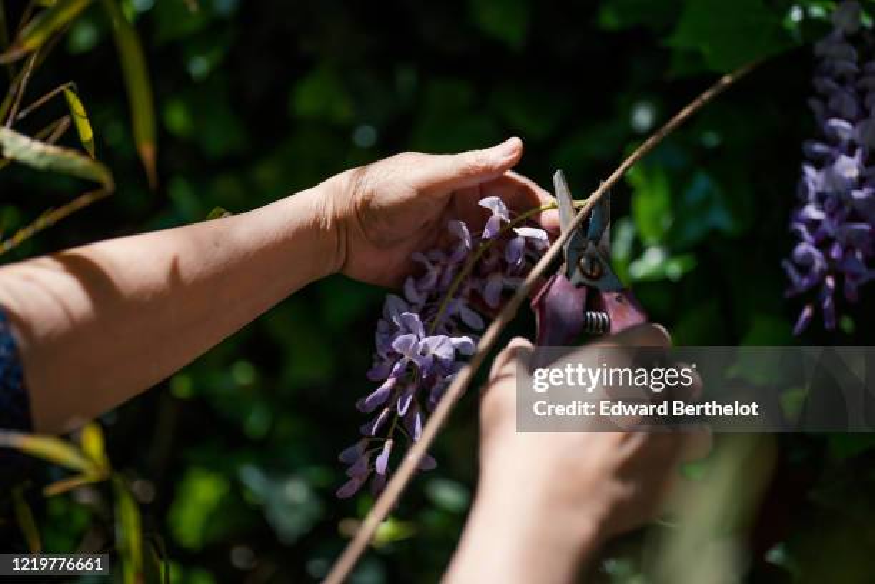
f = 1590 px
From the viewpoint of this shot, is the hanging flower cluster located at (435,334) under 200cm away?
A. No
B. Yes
B.
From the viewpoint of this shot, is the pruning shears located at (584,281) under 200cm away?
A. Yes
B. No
A.
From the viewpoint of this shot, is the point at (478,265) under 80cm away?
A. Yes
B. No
B.
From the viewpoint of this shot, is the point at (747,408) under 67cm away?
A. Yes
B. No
B.
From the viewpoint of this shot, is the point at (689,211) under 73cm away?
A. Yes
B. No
B.
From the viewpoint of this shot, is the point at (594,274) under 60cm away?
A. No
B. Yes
A.
